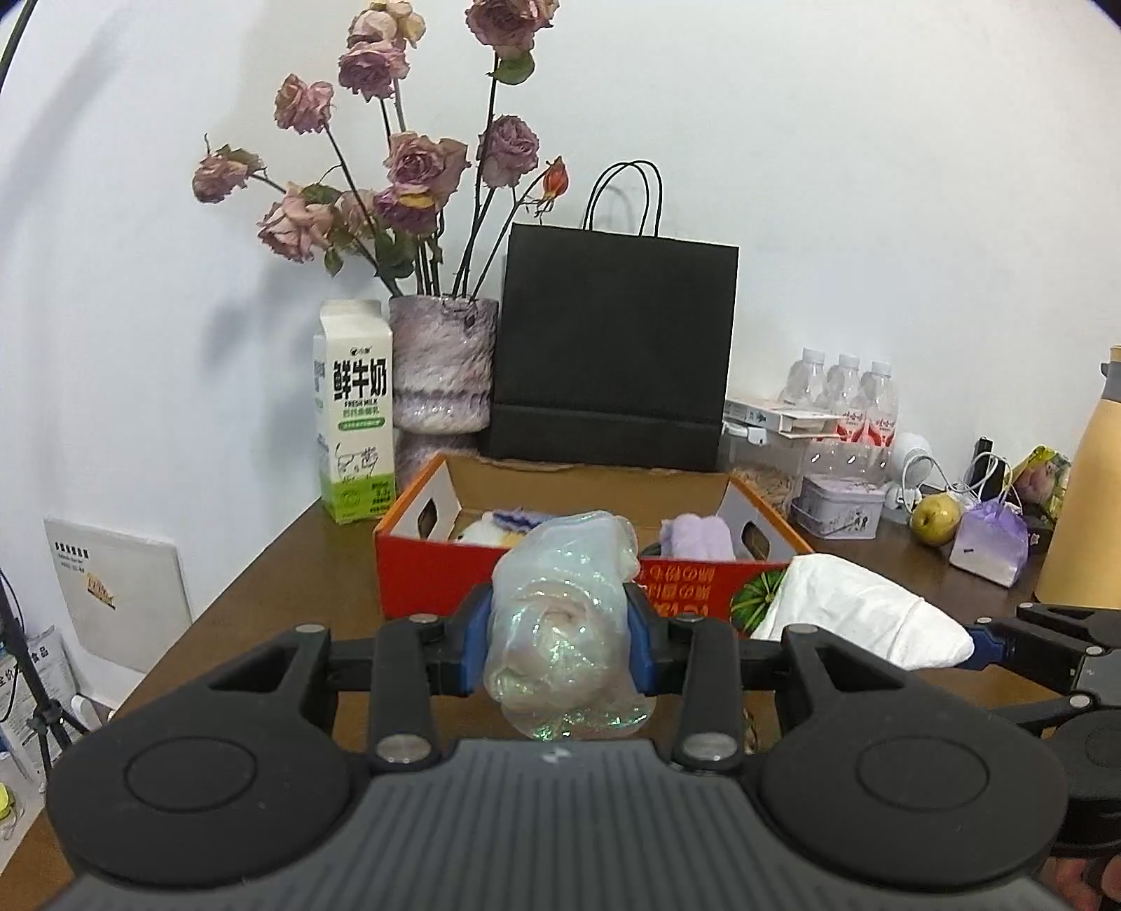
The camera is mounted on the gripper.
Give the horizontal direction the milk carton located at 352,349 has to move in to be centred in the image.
Right.
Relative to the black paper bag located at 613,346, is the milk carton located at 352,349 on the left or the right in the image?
Left.
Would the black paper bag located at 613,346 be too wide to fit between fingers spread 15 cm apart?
Yes.
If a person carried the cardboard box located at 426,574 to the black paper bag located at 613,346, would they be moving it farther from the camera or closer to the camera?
Farther.
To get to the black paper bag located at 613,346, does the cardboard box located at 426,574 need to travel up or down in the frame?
Up.
